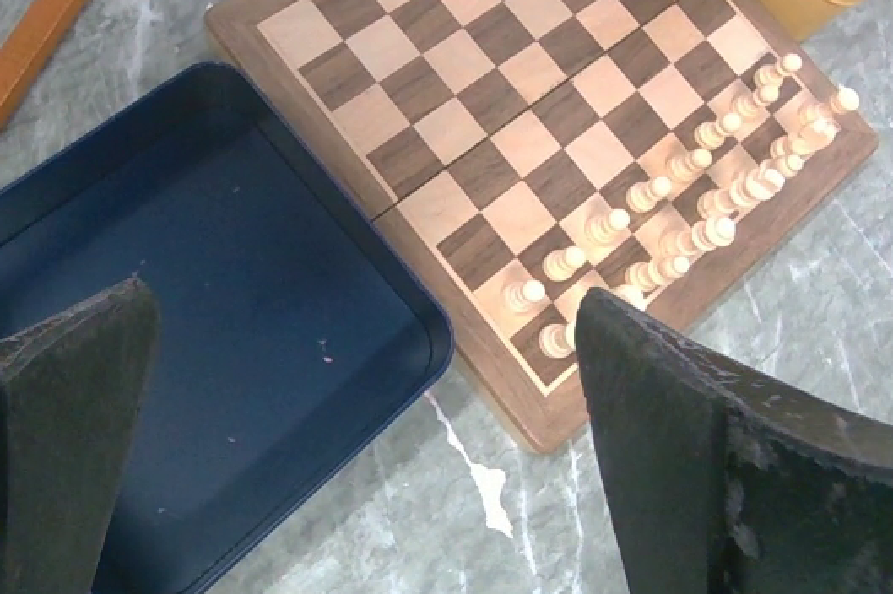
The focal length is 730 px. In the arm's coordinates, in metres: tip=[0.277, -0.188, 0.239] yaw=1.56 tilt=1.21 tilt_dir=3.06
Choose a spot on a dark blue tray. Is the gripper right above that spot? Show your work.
Dark blue tray: at (188, 199)
Going straight down, the gripper lands at: (302, 382)
Offset right in the image ≈ -0.063 m
Offset up in the image ≈ 0.091 m
Image right, in the arm's axes = (cos(yaw), sin(yaw)) = (cos(1.56), sin(1.56)) = (0.011, 1.000)
Image up, in the arm's axes = (-sin(yaw), cos(yaw)) = (-1.000, 0.011)
Move = offset right × image right + offset up × image up = -0.063 × (0.011, 1.000) + 0.091 × (-1.000, 0.011) = (-0.092, -0.062) m
Target = tip + move = (0.277, -0.188) + (-0.092, -0.062) = (0.185, -0.250) m
Distance to move = √((-0.092)² + (-0.062)²) = 0.111 m
Lined up (within 0.02 m)? 0.111 ≥ 0.02, so no
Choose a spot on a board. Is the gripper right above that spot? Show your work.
Board: at (497, 51)
Going straight down, the gripper lands at: (302, 382)
Offset right in the image ≈ 0.099 m
Offset up in the image ≈ 0.181 m
Image right, in the arm's axes = (cos(yaw), sin(yaw)) = (cos(1.56), sin(1.56)) = (0.011, 1.000)
Image up, in the arm's axes = (-sin(yaw), cos(yaw)) = (-1.000, 0.011)
Move = offset right × image right + offset up × image up = 0.099 × (0.011, 1.000) + 0.181 × (-1.000, 0.011) = (-0.180, 0.101) m
Target = tip + move = (0.277, -0.188) + (-0.180, 0.101) = (0.097, -0.087) m
Distance to move = √((-0.180)² + 0.101²) = 0.206 m
Lined up (within 0.02 m)? 0.206 ≥ 0.02, so no
